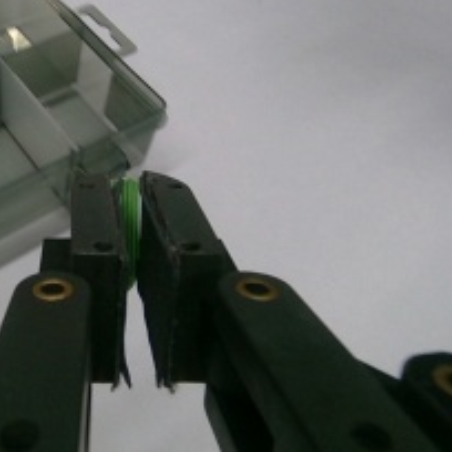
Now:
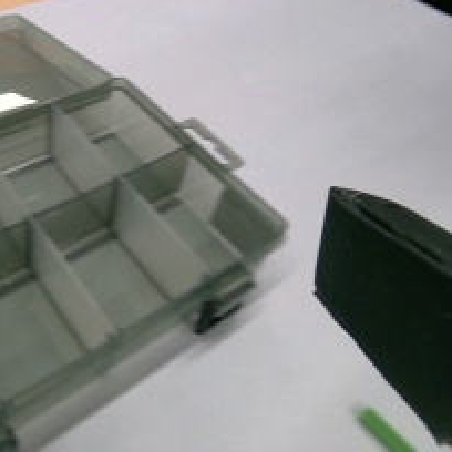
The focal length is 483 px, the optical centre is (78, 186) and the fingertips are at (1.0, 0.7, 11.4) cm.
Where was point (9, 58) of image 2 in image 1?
out of view
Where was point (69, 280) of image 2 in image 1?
out of view
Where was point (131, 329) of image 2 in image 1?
out of view
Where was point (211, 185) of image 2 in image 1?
[103, 72]
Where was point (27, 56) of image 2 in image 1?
out of view
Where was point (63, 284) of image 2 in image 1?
out of view
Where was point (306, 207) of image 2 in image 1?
[208, 107]
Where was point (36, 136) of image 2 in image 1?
out of view
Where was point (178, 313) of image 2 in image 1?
[46, 184]
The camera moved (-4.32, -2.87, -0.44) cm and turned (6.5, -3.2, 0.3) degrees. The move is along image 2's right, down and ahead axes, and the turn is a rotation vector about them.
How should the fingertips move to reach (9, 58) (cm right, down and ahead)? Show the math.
Same point in image 1: out of view, so can't triangulate
Estimated depth ~ 34.6 cm
Right of the camera = (x - centre x) * depth / focal length = (9 - 78) * 34.6 / 483 = -4.9 cm
Down from the camera = (y - centre y) * depth / focal length = (58 - 186) * 34.6 / 483 = -9.2 cm
From the fingertips = (right, down, depth) - fingertips = (-4.9, -9.2, 34.6) - (1.0, 0.7, 11.4) = (-5.9, -9.9, 23.2) cm
Is that point where the fingertips would close? no
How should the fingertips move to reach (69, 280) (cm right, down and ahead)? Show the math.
Same point in image 1: out of view, so can't triangulate
Estimated depth ~ 19.4 cm
Right of the camera = (x - centre x) * depth / focal length = (69 - 78) * 19.4 / 483 = -0.4 cm
Down from the camera = (y - centre y) * depth / focal length = (280 - 186) * 19.4 / 483 = 3.8 cm
From the fingertips = (right, down, depth) - fingertips = (-0.4, 3.8, 19.4) - (1.0, 0.7, 11.4) = (-1.4, 3.1, 8.0) cm
Is that point where the fingertips would close? no
